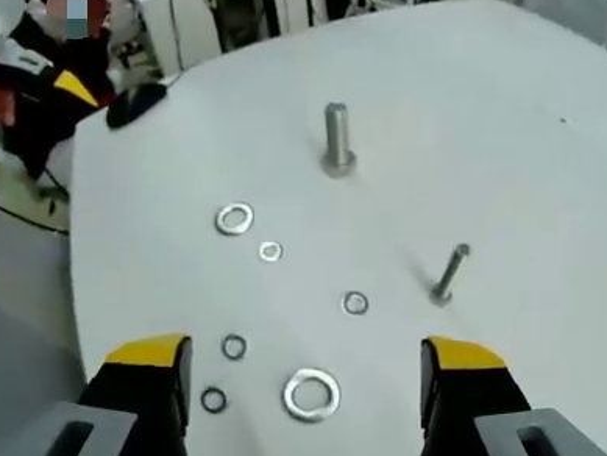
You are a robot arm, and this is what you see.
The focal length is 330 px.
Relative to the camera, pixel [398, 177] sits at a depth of 295 millimeters.
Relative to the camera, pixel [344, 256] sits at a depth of 249 millimeters.
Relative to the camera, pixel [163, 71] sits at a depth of 2015 millimeters.
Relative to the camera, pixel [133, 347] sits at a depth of 92 millimeters.
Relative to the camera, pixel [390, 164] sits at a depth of 305 millimeters.
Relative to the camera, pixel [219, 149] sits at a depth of 349 millimeters.
